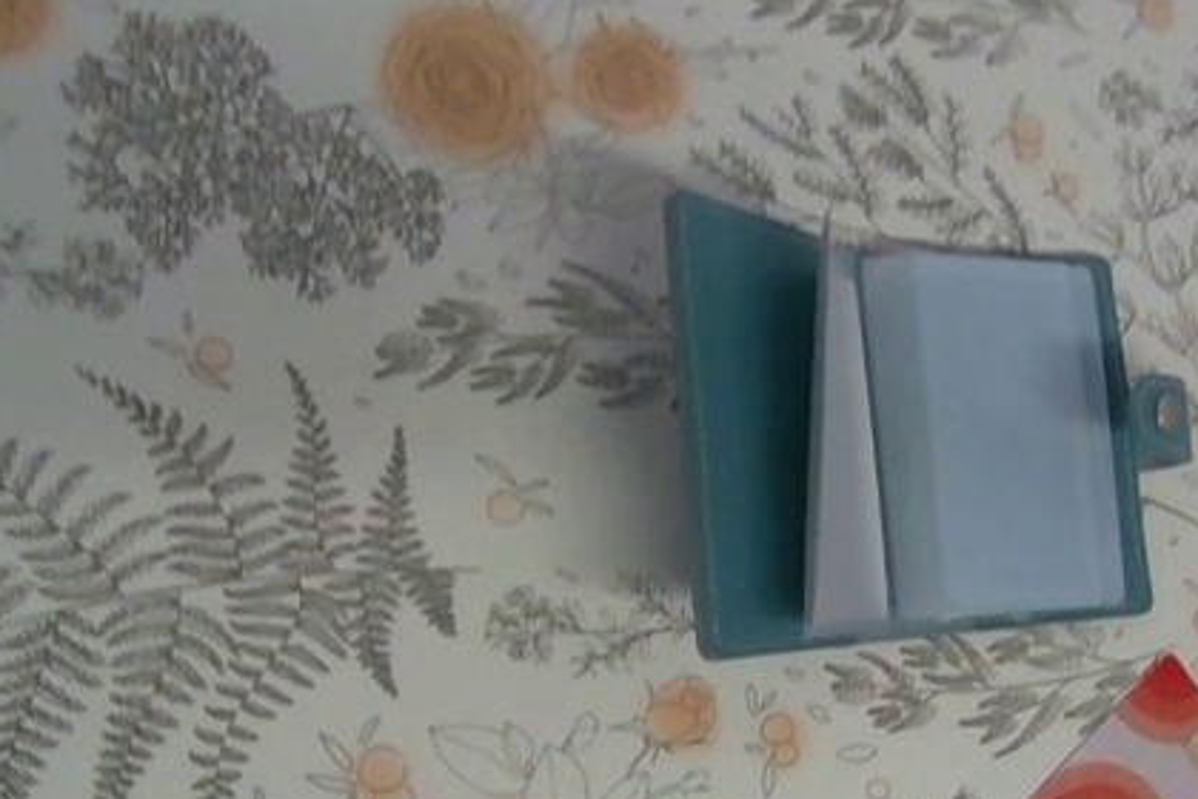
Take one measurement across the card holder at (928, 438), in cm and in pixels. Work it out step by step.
True span ≈ 10.0 cm
Edge pixels: (921, 246), (949, 627)
Apparent span = sqrt((949 - 921)^2 + (627 - 246)^2) = 382 px
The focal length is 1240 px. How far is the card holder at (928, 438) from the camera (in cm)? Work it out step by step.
Depth = focal length * true span / apparent span = 1240 * 10.0 / 382 = 32.5 cm
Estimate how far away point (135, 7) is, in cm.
27.6
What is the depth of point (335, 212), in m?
0.29
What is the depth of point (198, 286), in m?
0.28
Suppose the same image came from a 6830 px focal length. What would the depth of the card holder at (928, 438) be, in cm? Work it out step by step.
Depth = focal length * true span / apparent span = 6830 * 10.0 / 382 = 178.8 cm
